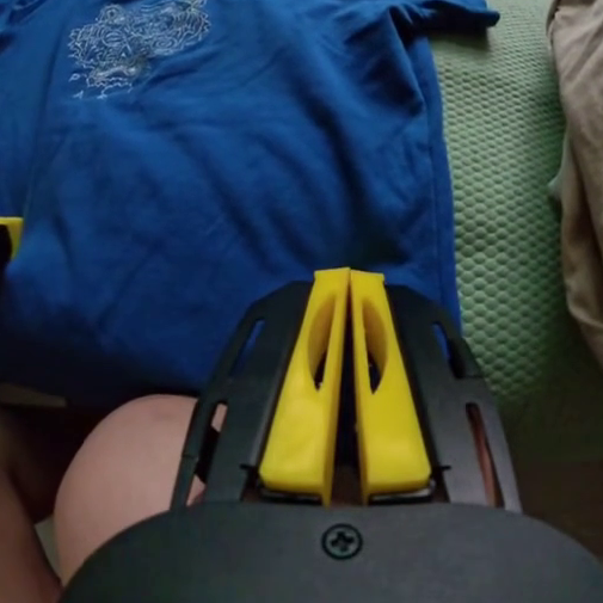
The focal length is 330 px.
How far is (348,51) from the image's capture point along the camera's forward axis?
0.794ft

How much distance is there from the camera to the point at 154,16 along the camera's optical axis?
0.886 ft

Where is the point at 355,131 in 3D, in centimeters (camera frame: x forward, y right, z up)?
(21.9, 3.6, 12.2)

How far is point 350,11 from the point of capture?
0.247 m

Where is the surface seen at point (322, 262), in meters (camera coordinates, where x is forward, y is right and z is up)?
(0.210, 0.013, 0.025)

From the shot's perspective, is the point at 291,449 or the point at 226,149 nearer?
the point at 291,449

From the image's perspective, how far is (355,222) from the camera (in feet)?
0.693

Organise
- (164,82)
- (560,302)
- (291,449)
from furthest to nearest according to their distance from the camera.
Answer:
(164,82) → (560,302) → (291,449)

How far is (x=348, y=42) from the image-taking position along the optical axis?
0.243 meters

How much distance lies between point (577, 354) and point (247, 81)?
1.078 feet

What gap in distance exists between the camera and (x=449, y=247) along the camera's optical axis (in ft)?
0.655

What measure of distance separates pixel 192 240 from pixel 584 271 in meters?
0.244

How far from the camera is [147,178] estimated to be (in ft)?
0.746

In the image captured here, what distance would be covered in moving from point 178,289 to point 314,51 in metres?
0.224

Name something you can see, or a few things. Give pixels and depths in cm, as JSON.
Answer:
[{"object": "green bed", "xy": [502, 209], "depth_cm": 20.2}, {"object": "blue t-shirt", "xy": [195, 185], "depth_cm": 22.2}]

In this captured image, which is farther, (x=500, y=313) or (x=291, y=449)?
(x=500, y=313)

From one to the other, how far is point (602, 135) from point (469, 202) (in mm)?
101

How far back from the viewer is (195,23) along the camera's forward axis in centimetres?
26.5
